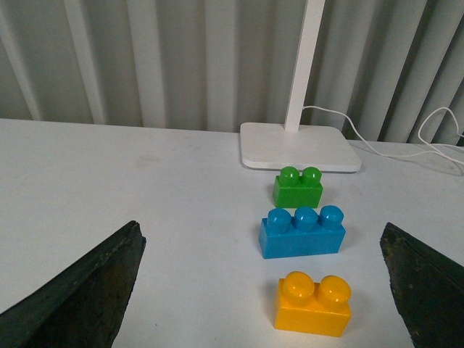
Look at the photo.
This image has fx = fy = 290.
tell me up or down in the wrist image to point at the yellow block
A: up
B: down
B
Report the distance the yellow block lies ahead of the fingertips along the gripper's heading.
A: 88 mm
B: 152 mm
A
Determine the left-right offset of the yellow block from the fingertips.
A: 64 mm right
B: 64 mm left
A
